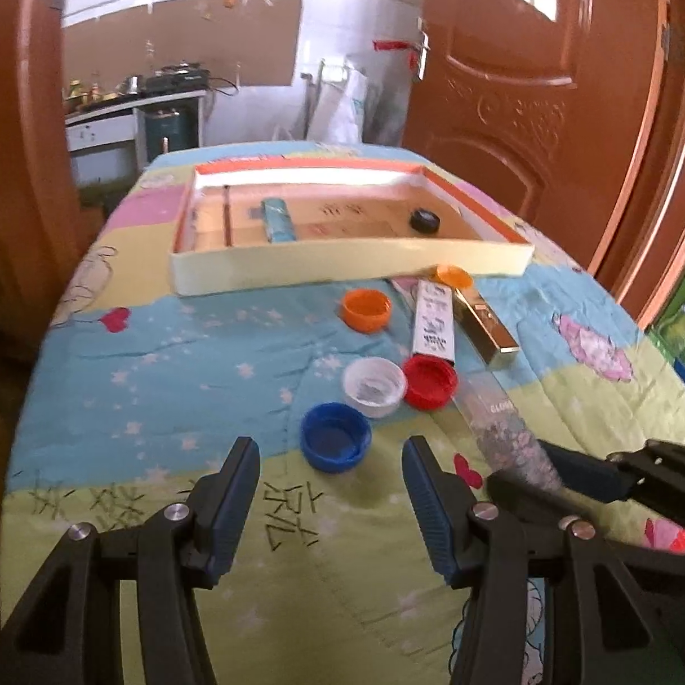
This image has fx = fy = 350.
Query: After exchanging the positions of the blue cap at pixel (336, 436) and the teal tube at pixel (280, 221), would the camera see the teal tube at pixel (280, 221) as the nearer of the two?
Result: Yes
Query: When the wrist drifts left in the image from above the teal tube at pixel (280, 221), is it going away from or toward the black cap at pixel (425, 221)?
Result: Away from
